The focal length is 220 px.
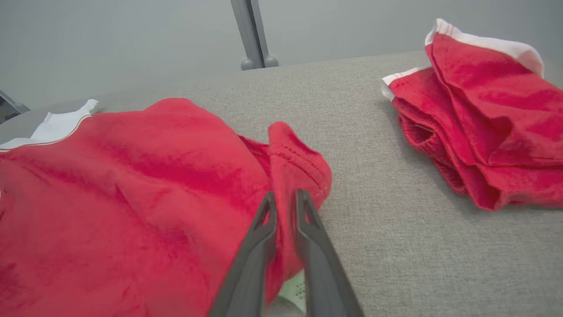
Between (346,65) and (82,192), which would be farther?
(346,65)

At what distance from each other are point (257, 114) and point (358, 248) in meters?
0.181

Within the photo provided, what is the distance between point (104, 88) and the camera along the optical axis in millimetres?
745

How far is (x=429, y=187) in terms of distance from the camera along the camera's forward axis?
17.0 centimetres

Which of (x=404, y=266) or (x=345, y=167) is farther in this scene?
(x=345, y=167)

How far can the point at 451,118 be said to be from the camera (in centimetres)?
15.6

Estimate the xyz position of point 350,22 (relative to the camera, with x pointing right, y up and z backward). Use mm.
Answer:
(176, 386, -541)

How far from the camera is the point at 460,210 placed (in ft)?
0.514

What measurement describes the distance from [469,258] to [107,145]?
0.336m

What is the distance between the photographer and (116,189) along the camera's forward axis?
193 mm

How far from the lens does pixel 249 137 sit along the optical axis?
9.19 inches

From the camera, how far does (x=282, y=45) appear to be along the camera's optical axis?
0.603 m

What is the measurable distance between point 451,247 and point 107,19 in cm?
86.4

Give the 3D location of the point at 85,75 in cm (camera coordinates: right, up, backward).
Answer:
(-65.8, 33.7, -70.8)

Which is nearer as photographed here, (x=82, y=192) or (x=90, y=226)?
(x=90, y=226)

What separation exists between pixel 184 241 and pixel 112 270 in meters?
0.060

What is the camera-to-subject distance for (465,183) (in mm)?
145

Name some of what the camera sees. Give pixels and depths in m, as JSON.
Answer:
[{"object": "red cloth", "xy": [131, 184], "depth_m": 0.182}]
